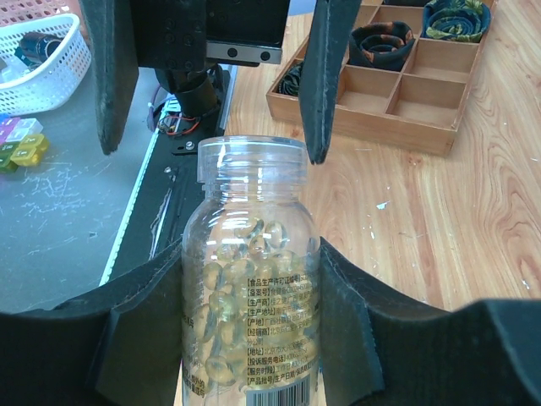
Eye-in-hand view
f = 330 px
Point (202,277) — depth in m?

Roughly 0.101 meters from the viewpoint.

From the camera's point of view, is point (66,193) or point (339,180) farther away?

I'd go with point (66,193).

hey which is further back, point (398,245) or point (293,39)

Point (293,39), it's more distant.

Tell me the distance from the viewpoint to point (488,90). I need it in m.

The depth is 0.467 meters.

Depth of point (347,180) from the viewer in m?

Point (347,180) sits about 0.431 meters away.

Distance between point (347,180) and point (66,193) please
I need it in m.

Best guess: 0.432 meters.

I need the actual distance from point (202,277) to point (293,39), not the on-screen one. I need it in m.

Around 0.634 meters, point to point.

